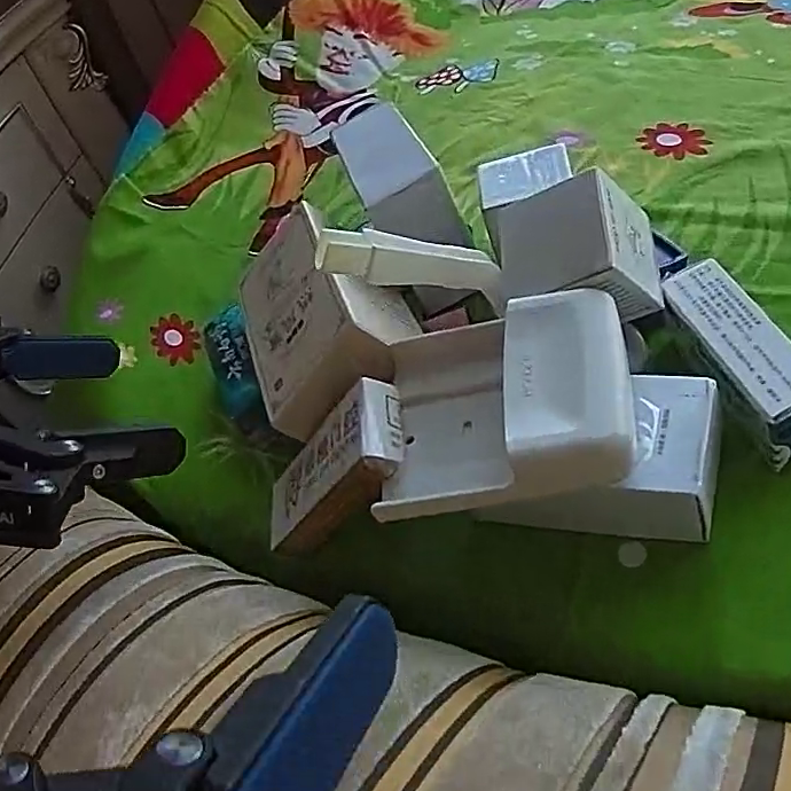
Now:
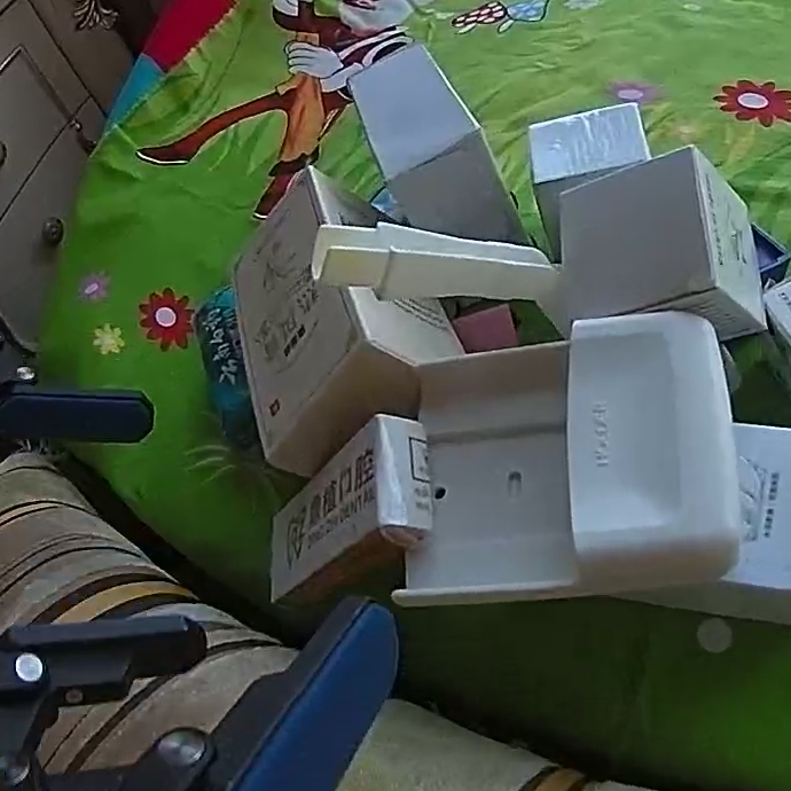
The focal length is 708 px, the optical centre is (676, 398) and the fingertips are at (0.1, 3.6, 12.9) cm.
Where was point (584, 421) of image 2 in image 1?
[515, 366]
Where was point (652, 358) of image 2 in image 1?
[566, 320]
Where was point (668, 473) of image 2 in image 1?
[577, 399]
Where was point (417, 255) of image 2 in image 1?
[393, 250]
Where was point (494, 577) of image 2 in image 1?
[448, 488]
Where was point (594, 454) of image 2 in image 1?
[522, 389]
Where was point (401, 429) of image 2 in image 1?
[379, 389]
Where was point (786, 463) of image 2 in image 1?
[675, 401]
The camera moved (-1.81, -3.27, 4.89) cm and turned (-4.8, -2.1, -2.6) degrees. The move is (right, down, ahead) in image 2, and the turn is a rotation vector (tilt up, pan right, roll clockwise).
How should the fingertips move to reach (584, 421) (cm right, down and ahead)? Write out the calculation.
Match in image 1: (515, 366)
Lens distortion: small
Corrected for the turn = (515, 366) rotated by (4.8, 2.1, 2.6) degrees = (544, 300)
Parallax in y = 300 - 421 = -121 px
Pixels from centre = 300 - 398 = -98 px
Depth = (focal length · move down - pixels from centre · move ahead) / parallax = (708 · (-3.27) - (-98) · 4.89) / (-121) = (-2315.16 - (-479.22)) / (-121) = -1835.94 / (-121) = 15.2 cm
Right of the camera = (x - centre x) · depth / focal length = (584 - 676) · 15.2 / 708 = -2.0 cm
Down from the camera = (y - centre y) · depth / focal length = (421 - 398) · 15.2 / 708 = 0.5 cm
Offset = (right, down, depth) - fingertips = (-2.0, 0.5, 15.2) - (0.1, 3.6, 12.9) = (-2.1, -3.1, 2.3) cm
Would the fingertips close on that exact spot? no
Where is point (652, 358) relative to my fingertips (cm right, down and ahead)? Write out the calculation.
Match in image 1: (566, 320)
Lens distortion: small
Corrected for the turn = (566, 320) rotated by (4.8, 2.1, 2.6) degrees = (596, 255)
Parallax in y = 255 - 358 = -103 px
Pixels from centre = 255 - 398 = -143 px
Depth = (focal length · move down - pixels from centre · move ahead) / parallax = (708 · (-3.27) - (-143) · 4.89) / (-103) = (-2315.16 - (-699.27)) / (-103) = -1615.89 / (-103) = 15.7 cm
Right of the camera = (x - centre x) · depth / focal length = (652 - 676) · 15.7 / 708 = -0.5 cm
Down from the camera = (y - centre y) · depth / focal length = (358 - 398) · 15.7 / 708 = -0.9 cm
Offset = (right, down, depth) - fingertips = (-0.5, -0.9, 15.7) - (0.1, 3.6, 12.9) = (-0.6, -4.5, 2.8) cm
Would the fingertips close on that exact spot? no
